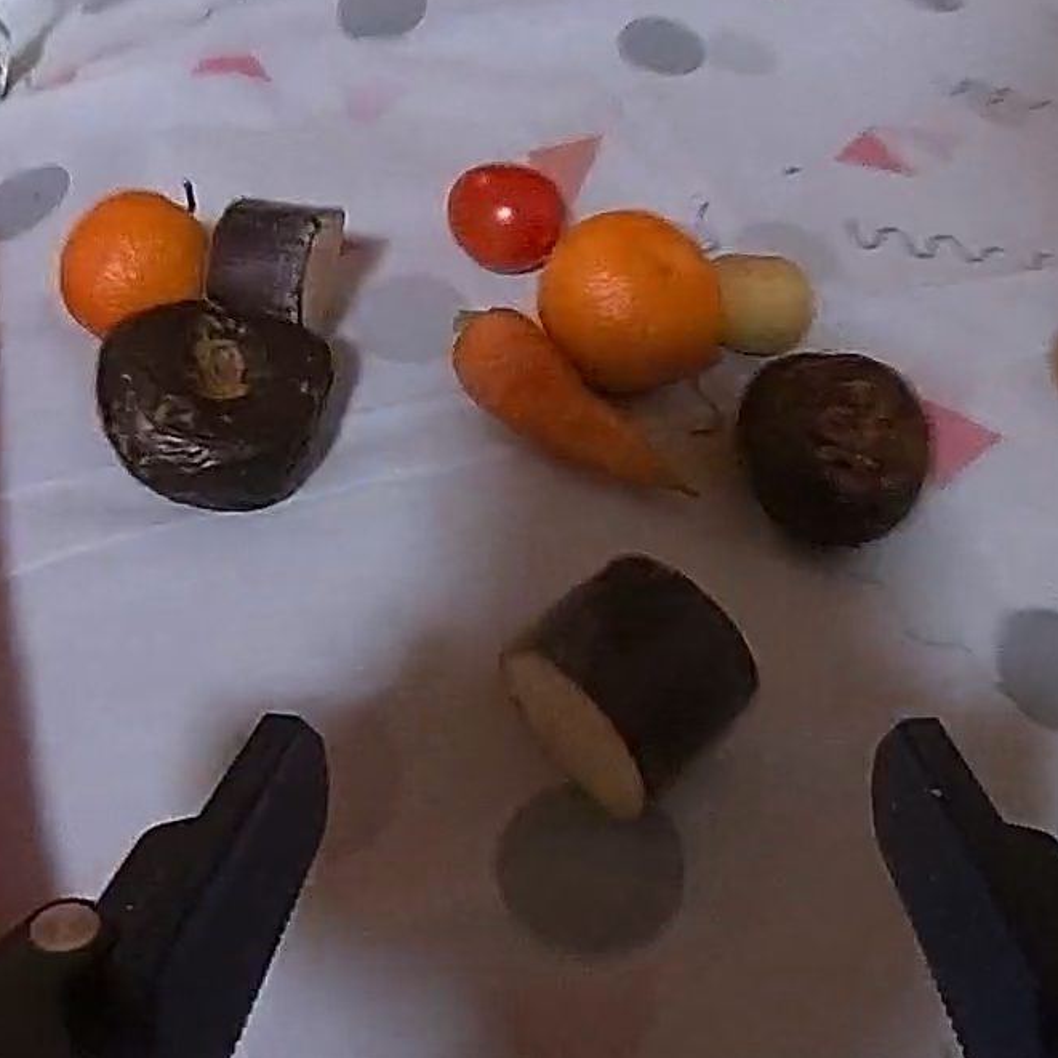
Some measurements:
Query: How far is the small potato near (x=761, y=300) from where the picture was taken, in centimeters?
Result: The depth is 22.2 centimeters.
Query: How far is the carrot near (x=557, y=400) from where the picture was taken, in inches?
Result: The carrot near (x=557, y=400) sits about 7.9 inches away.
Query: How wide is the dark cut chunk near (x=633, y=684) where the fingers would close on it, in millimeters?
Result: I'd put it at 36 millimeters.
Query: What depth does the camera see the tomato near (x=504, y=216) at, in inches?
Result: The camera is 9.2 inches from the tomato near (x=504, y=216).
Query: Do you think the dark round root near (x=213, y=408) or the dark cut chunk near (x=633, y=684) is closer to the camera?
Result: I'd say the dark cut chunk.
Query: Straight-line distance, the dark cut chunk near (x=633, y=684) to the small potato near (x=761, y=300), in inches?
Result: Approximately 4.4 inches.
